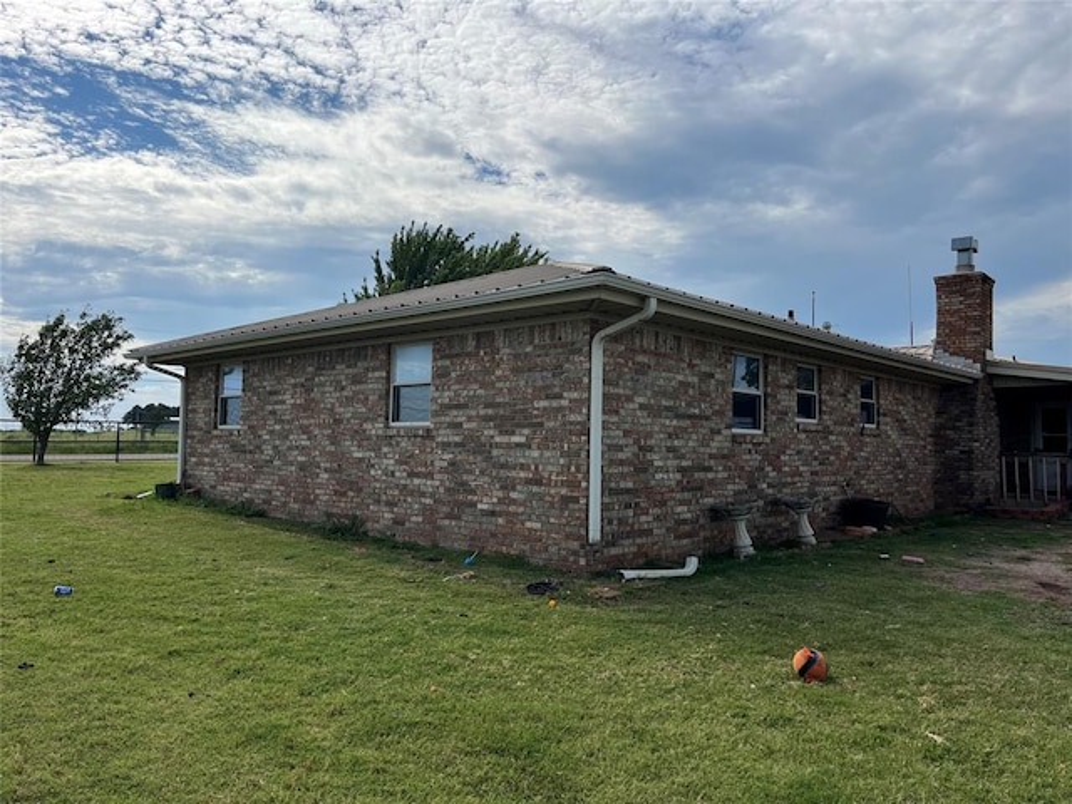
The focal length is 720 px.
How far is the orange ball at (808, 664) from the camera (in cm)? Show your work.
Endpoints: (807, 646), (808, 683)
True span ≈ 22.3 cm
Span in pixels = √((808 − 807)² + (683 − 646)²) = 37 px
Distance = focal length × true span ÷ span in pixels = 720 × 22.3 ÷ 37 = 433.9 cm
